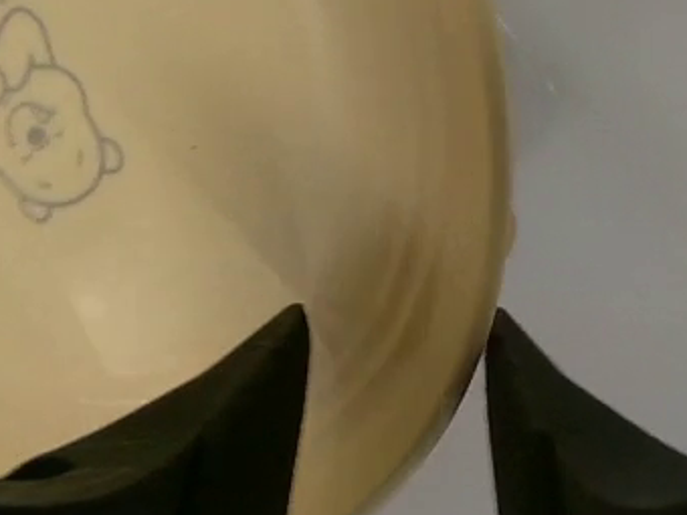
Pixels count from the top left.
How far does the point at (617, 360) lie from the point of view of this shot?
17.9 cm, roughly.
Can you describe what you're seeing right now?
I see a shiny cream-yellow dish with a cartoon bear drawn on it, its curved rim between two dark gripper fingers, over a plain greyish surface.
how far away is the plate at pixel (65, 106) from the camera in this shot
Its depth is about 15.4 cm.
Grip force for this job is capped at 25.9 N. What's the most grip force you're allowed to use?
25.9 N
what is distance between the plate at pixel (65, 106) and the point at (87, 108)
0.4 cm or so.
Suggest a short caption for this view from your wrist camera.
Gripper at the rim of a cartoon-bear dish
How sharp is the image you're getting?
Rather soft and slightly blurry
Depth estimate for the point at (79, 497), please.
Looks like 6.4 cm.
